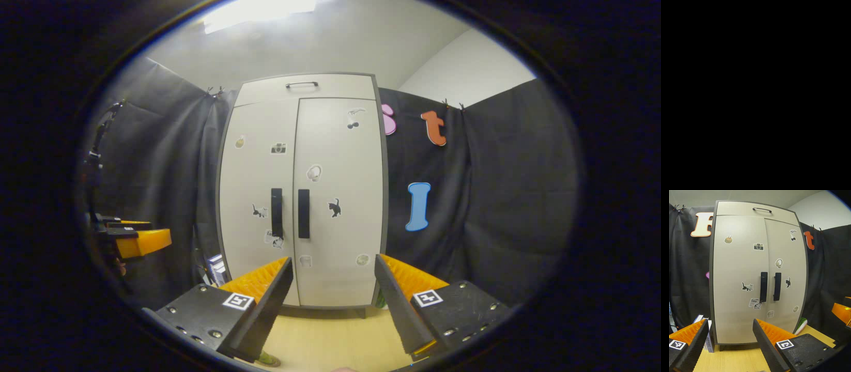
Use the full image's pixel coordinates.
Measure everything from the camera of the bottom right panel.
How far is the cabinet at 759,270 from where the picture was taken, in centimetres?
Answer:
45.5 centimetres
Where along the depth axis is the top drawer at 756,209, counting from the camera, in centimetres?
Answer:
42.3 centimetres
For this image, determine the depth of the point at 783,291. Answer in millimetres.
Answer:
508 millimetres
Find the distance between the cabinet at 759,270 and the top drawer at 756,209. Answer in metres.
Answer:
0.409 metres
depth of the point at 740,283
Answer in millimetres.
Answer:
435 millimetres
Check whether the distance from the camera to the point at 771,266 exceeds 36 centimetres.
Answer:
yes
